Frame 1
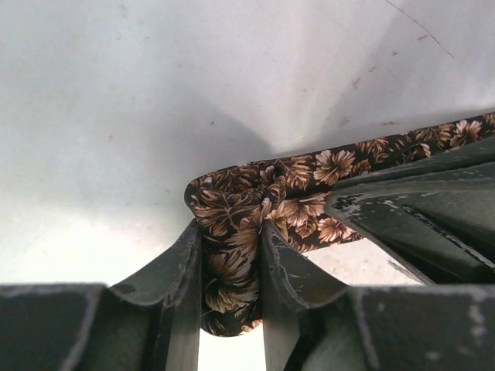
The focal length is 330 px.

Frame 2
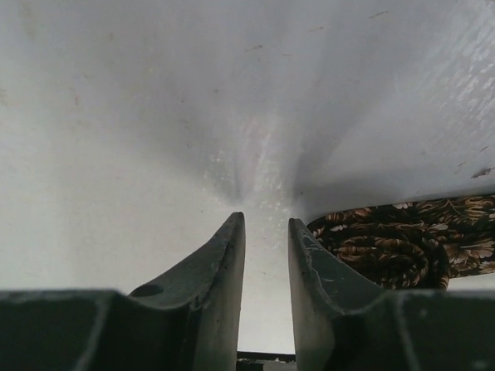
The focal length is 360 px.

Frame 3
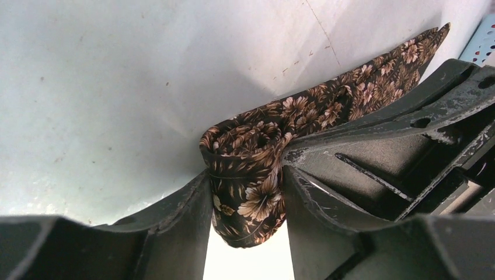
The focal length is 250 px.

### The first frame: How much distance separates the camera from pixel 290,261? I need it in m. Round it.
about 0.09 metres

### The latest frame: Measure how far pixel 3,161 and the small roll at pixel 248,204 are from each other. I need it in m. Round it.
about 0.10 metres

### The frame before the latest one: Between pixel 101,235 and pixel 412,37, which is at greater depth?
pixel 101,235

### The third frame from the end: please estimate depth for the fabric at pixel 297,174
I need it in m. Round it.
about 0.17 metres

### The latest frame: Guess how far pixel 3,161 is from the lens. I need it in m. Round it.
about 0.08 metres

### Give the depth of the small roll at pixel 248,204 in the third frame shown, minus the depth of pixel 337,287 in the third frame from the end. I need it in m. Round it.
0.05 metres

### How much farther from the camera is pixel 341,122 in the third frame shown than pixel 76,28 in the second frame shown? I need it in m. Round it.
0.12 metres

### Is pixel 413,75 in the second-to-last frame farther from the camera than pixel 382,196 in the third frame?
no

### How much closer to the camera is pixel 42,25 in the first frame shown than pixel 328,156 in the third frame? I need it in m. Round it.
0.03 metres

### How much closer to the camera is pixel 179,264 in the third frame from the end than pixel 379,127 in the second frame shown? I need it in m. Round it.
0.03 metres

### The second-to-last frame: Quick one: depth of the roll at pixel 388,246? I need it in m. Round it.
about 0.16 metres

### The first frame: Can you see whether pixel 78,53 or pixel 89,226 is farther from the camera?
pixel 89,226

